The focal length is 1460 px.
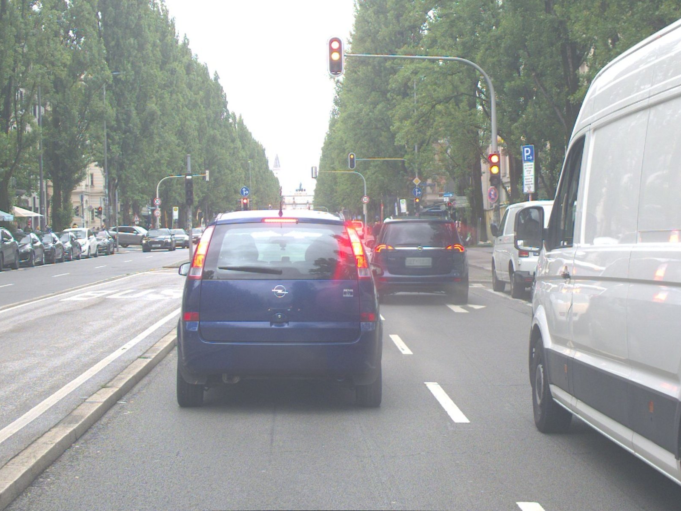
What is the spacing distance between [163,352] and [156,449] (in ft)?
20.3

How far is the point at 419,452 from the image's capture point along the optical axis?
9723mm

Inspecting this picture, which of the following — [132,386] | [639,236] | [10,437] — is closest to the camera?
[639,236]

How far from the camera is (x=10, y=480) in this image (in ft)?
26.1

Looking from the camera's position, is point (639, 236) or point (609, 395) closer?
point (639, 236)

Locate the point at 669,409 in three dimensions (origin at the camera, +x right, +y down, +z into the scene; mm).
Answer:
(1542, 717, 6861)

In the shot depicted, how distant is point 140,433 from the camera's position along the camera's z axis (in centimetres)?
1037

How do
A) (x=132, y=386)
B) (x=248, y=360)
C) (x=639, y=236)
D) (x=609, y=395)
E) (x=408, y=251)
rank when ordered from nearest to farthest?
(x=639, y=236), (x=609, y=395), (x=248, y=360), (x=132, y=386), (x=408, y=251)

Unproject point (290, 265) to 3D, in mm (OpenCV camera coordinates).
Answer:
(-405, 84, 11930)

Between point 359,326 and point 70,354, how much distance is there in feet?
16.7

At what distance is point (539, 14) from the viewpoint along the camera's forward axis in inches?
2021

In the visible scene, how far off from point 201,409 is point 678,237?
5.83m

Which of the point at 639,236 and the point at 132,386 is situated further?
the point at 132,386

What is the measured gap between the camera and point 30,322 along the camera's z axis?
20.5 m

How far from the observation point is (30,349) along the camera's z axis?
52.1ft

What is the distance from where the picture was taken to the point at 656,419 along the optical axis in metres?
7.11

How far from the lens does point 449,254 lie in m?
26.7

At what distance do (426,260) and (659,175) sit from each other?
63.6ft

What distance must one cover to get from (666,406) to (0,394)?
6355mm

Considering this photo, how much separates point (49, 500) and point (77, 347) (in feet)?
28.6

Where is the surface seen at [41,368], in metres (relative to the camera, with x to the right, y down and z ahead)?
(-2.89, 1.08, 14.02)

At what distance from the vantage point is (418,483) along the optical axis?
8479 mm

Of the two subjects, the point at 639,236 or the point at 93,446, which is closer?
the point at 639,236
